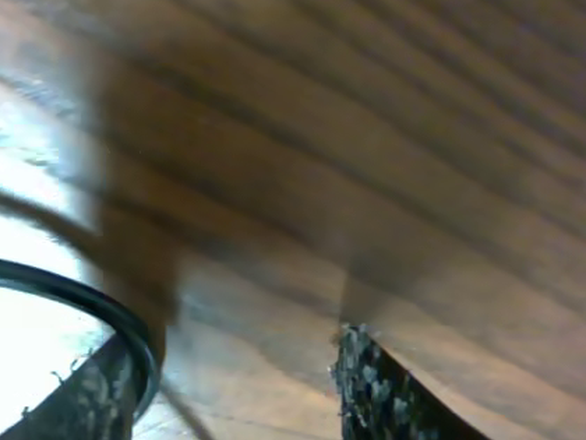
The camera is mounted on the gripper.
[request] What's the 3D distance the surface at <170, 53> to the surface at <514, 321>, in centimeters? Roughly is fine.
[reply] 10 cm
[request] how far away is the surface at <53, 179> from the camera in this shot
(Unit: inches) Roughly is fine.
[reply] 3 in
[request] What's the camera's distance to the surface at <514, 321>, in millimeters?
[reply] 115 mm
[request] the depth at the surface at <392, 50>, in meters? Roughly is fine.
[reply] 0.08 m
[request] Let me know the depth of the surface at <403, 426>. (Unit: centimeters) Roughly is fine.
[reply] 7 cm
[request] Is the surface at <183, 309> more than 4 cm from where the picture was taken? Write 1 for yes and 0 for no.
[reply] 1
